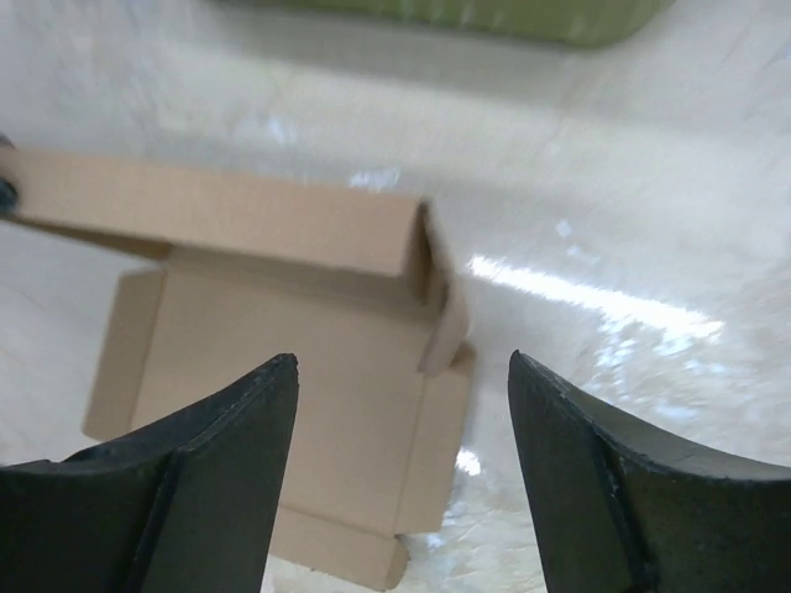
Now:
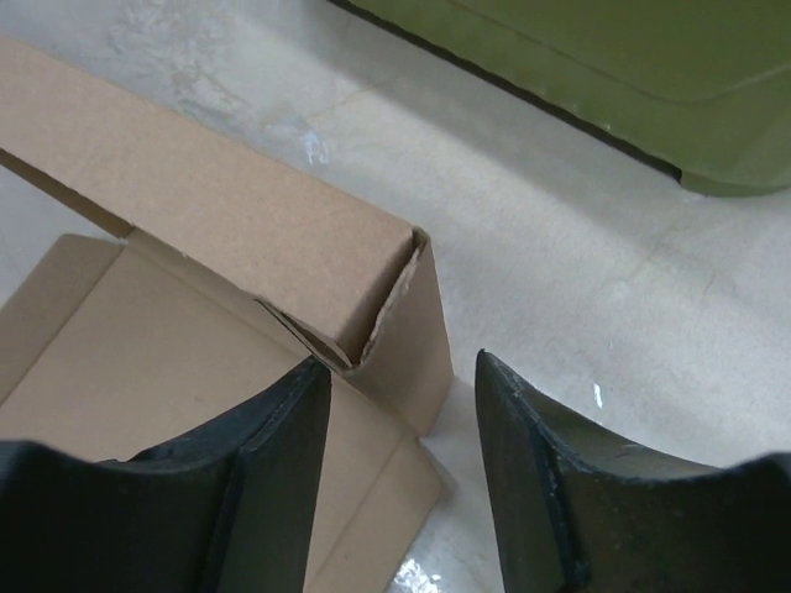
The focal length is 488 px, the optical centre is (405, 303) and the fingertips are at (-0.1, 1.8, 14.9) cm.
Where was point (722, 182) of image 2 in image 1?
[592, 43]
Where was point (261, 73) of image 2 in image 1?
[207, 86]
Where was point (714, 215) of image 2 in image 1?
[598, 66]
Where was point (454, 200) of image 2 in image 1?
[406, 132]
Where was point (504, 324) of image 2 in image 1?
[481, 206]
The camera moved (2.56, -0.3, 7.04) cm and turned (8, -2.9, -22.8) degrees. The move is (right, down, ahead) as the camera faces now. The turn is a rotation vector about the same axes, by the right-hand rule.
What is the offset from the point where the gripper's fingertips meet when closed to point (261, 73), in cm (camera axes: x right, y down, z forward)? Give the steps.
Same point in image 1: (207, 86)
Lens distortion: small
Without the rotation = (207, 86) rotated by (-8, 2.9, 22.8) degrees = (324, 115)
Disparity in x = 324 - 261 = 63 px
Pixels from centre = 324 - 405 = -81 px
Depth = (focal length * move right - pixels from centre * move ahead) / disparity = (488 * 2.56 - (-81) * 7.04) / 63 = (1249.28 - (-570.24)) / 63 = 1819.52 / 63 = 28.9 cm
Right of the camera: about -8.6 cm
Down from the camera: about -13.8 cm
Offset = (right, down, depth) - fingertips = (-8.6, -13.8, 28.9) - (-0.1, 1.8, 14.9) = (-8.5, -15.6, 14.0) cm
Would the fingertips close on that exact spot? no
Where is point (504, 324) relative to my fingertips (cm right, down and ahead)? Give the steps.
Same point in image 1: (481, 206)
Lens distortion: small
Without the rotation = (481, 206) rotated by (-8, 2.9, 22.8) degrees = (523, 314)
Disparity in x = 523 - 504 = 19 px
Pixels from centre = 523 - 405 = 118 px
Depth = (focal length * move right - pixels from centre * move ahead) / disparity = (488 * 2.56 - 118 * 7.04) / 19 = (1249.28 - 830.72) / 19 = 418.56 / 19 = 22.0 cm
Right of the camera = (x - centre x) * depth / focal length = (504 - 405) * 22.0 / 488 = 4.5 cm
Down from the camera = (y - centre y) * depth / focal length = (324 - 303) * 22.0 / 488 = 0.9 cm
Offset = (right, down, depth) - fingertips = (4.5, 0.9, 22.0) - (-0.1, 1.8, 14.9) = (4.6, -0.9, 7.1) cm
Would the fingertips close on that exact spot? no
